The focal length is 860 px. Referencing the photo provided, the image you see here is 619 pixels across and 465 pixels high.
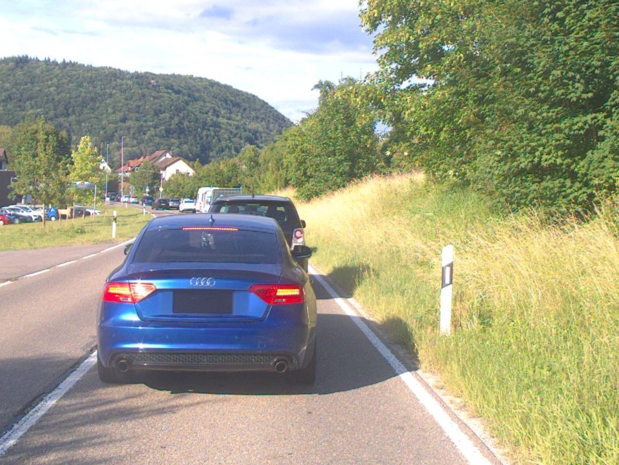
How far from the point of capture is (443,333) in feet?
30.6

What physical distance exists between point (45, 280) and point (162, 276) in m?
10.7

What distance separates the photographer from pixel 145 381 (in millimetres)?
7018

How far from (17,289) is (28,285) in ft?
1.59

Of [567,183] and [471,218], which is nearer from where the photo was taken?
[567,183]

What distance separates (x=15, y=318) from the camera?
10879 mm

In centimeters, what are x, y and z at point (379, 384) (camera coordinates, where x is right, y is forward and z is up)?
(59, 732, -122)

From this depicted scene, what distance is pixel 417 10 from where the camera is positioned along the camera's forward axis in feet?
80.5

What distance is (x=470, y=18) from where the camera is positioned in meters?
22.3

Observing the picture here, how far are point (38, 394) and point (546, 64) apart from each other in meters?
12.6

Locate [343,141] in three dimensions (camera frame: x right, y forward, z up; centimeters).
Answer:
(216, 5574, 564)

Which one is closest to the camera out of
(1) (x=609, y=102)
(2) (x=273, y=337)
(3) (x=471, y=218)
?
(2) (x=273, y=337)

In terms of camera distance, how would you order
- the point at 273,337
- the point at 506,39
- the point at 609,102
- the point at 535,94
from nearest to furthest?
the point at 273,337
the point at 609,102
the point at 506,39
the point at 535,94

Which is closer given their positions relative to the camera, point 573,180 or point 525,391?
point 525,391

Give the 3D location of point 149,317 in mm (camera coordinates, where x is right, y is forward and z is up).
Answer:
(-1202, 6468, -605)

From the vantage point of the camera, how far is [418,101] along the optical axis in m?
23.2

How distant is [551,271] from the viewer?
452 inches

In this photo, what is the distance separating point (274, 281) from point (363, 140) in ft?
168

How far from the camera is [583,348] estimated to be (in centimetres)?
808

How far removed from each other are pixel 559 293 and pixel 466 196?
1541 cm

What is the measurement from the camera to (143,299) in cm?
646

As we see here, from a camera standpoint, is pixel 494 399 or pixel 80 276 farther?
pixel 80 276

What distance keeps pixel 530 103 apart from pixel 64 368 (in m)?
13.1
